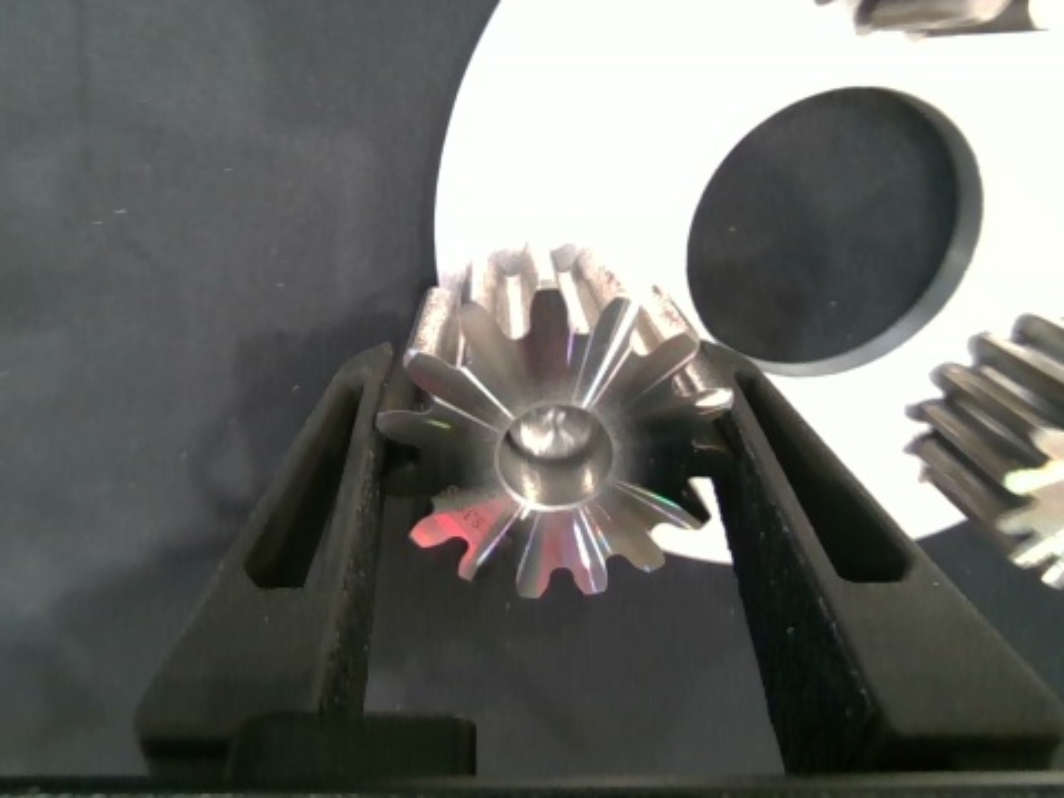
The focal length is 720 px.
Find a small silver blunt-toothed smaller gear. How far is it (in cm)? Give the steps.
Pixel: (1045, 451)
Endpoints: (1044, 320), (1044, 577)
Size in the image = 577 - 320 = 257 px
Actual size ≈ 4.5 cm
Depth = focal length · actual size / size in the image = 720 · 4.5 / 257 = 12.6 cm
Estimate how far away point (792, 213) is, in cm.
12.8
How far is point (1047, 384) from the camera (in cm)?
11.8
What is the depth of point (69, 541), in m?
0.17
